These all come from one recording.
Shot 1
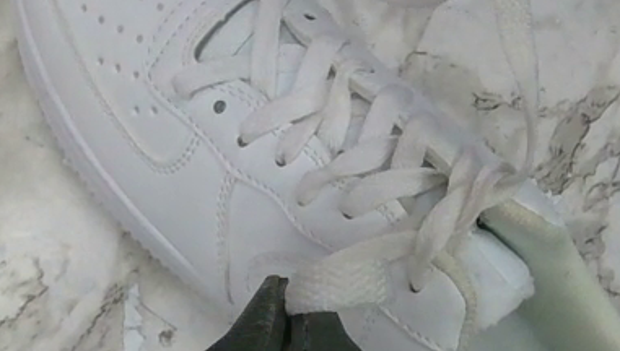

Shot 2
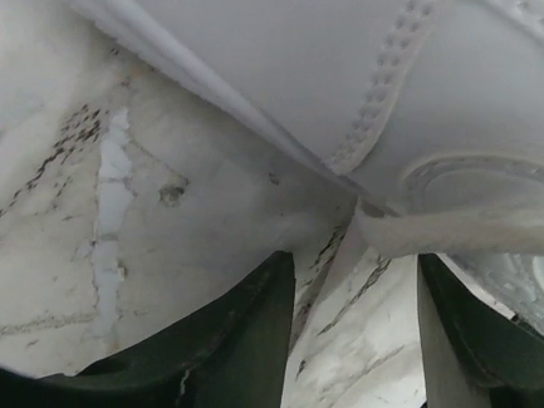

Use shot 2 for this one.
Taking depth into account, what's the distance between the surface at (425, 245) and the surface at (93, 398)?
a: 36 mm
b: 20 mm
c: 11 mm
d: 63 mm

d: 63 mm

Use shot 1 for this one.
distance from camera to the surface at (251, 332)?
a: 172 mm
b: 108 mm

b: 108 mm

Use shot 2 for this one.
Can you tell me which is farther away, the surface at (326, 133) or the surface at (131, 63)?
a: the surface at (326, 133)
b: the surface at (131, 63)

b: the surface at (131, 63)

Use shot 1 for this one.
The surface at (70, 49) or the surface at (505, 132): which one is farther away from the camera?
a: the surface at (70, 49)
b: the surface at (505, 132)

b: the surface at (505, 132)

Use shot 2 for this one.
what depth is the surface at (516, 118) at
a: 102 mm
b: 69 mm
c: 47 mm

b: 69 mm

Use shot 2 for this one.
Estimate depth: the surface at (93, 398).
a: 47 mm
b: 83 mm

a: 47 mm

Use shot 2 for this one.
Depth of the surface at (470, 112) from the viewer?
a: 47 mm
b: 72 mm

b: 72 mm

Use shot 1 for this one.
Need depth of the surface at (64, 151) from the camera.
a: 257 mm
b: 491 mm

a: 257 mm

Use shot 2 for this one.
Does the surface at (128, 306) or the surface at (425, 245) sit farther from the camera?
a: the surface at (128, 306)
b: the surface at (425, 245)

a: the surface at (128, 306)

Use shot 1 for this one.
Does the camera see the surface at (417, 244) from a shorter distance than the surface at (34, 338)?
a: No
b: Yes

b: Yes

